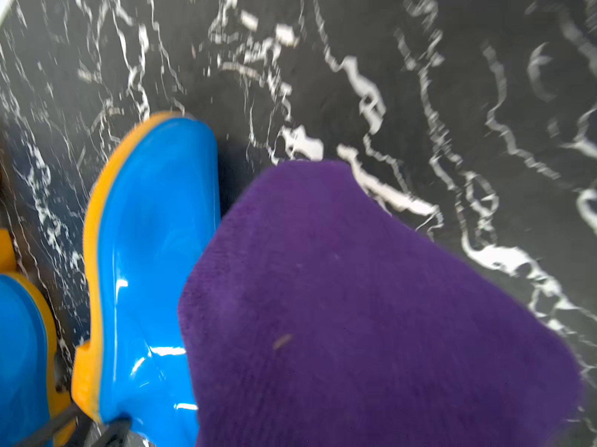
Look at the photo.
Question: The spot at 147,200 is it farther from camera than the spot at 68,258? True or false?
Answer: false

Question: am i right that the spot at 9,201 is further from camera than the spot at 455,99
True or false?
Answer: true

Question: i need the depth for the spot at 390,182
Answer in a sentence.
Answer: The distance from the camera to the spot at 390,182 is 17.9 centimetres.

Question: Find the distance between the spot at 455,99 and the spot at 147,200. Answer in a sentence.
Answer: The 3D distance between the spot at 455,99 and the spot at 147,200 comes to 20.1 centimetres.

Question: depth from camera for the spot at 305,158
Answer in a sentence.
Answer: The distance between the camera and the spot at 305,158 comes out to 19.6 centimetres.

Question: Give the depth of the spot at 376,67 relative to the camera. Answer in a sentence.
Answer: Relative to the camera, the spot at 376,67 sits at a depth of 17.6 centimetres.

